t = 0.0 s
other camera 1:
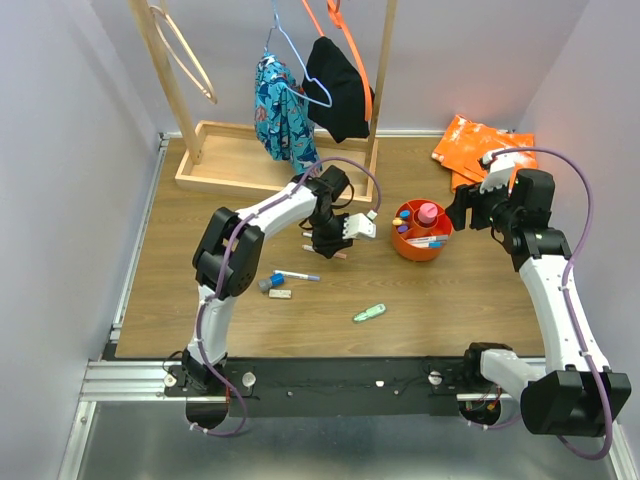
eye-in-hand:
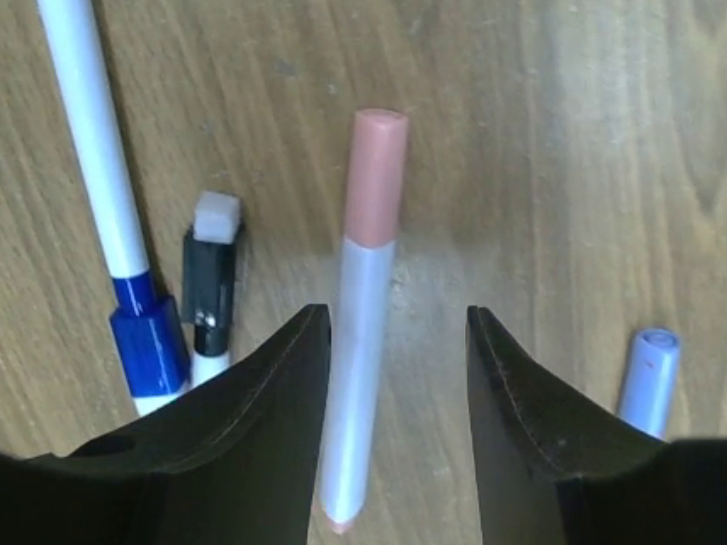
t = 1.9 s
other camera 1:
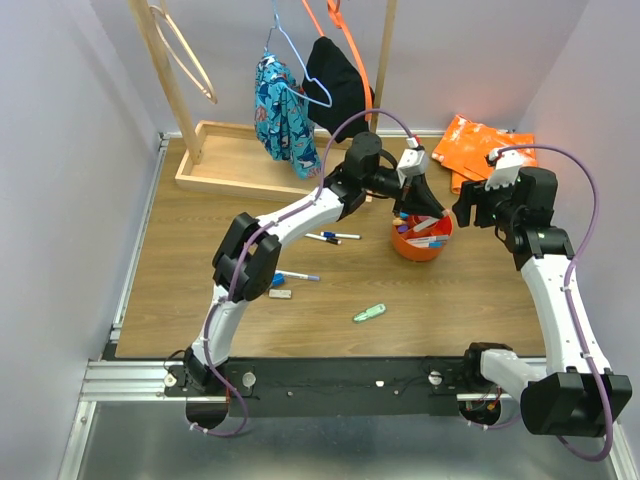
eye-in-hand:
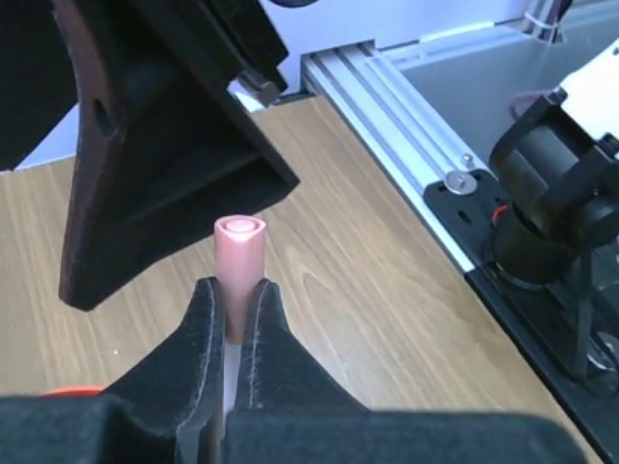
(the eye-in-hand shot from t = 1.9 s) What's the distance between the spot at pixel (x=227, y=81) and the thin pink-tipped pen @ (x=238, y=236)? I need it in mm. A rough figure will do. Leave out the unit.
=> 35
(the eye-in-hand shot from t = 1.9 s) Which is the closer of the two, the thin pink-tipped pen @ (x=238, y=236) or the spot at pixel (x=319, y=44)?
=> thin pink-tipped pen @ (x=238, y=236)
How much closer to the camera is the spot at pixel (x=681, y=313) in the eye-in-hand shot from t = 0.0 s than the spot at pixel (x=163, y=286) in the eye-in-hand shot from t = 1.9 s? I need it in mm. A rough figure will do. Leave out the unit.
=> 271
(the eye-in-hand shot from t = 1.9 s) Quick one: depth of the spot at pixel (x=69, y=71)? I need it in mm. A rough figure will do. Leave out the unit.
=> 208
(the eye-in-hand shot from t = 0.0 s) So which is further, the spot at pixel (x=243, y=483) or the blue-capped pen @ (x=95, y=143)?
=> blue-capped pen @ (x=95, y=143)
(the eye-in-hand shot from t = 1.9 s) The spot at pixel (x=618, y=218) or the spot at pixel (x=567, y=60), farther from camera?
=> spot at pixel (x=567, y=60)
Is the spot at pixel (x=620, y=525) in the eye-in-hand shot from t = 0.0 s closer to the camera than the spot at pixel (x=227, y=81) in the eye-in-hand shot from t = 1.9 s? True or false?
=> True
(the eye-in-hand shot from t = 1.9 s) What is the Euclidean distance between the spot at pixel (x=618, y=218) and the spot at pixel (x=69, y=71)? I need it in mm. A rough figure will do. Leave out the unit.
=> 330
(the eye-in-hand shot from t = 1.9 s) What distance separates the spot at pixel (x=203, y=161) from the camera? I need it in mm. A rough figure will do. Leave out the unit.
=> 161
